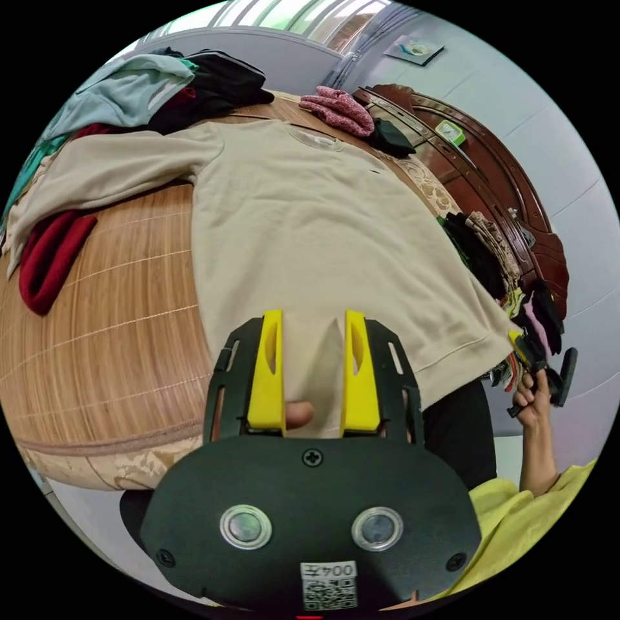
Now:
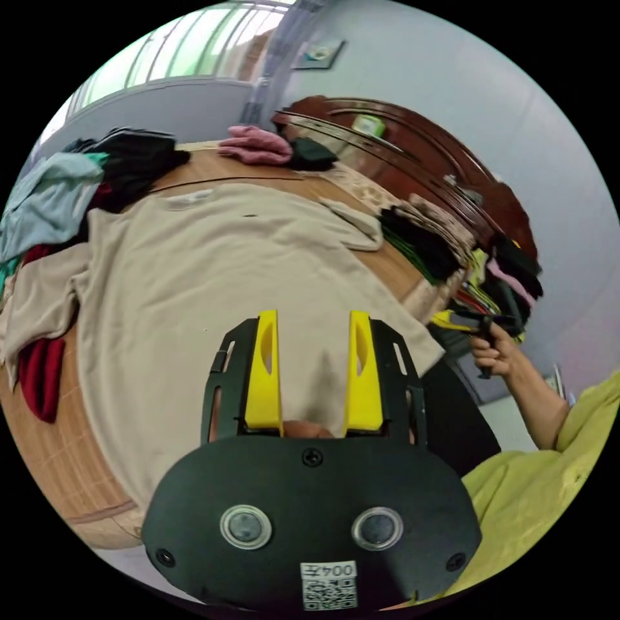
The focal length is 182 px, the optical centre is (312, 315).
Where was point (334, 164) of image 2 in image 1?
[410, 155]
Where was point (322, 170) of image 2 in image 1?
[397, 157]
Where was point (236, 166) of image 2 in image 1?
[317, 122]
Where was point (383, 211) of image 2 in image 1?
[449, 215]
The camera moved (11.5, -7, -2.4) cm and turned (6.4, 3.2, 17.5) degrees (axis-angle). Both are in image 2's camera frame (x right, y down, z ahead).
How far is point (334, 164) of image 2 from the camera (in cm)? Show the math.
In image 1: (410, 155)
Lens distortion: too large to triangulate
Depth ≈ 105.4 cm
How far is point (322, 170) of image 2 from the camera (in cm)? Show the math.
In image 1: (397, 157)
Lens distortion: too large to triangulate
Depth ≈ 104.5 cm
